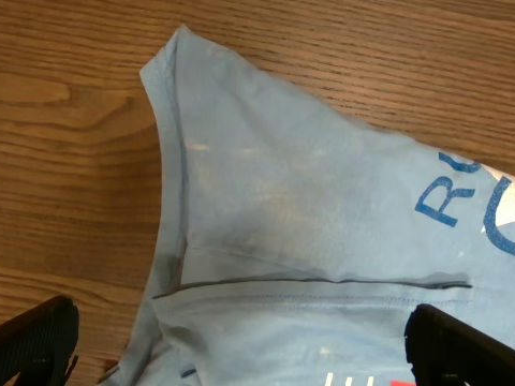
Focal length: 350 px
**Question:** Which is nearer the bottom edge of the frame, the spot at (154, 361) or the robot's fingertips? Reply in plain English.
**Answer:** The spot at (154, 361) is nearer the bottom of the frame than the robot's fingertips.

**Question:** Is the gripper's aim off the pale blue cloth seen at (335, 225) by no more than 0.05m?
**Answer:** no

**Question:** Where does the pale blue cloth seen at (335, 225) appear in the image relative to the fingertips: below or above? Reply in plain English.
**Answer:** In the image, the pale blue cloth seen at (335, 225) is above the fingertips.

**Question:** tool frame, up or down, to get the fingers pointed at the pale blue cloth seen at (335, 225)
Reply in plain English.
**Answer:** Move the gripper down.

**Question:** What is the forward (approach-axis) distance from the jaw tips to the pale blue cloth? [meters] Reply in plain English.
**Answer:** 0.11m or so.

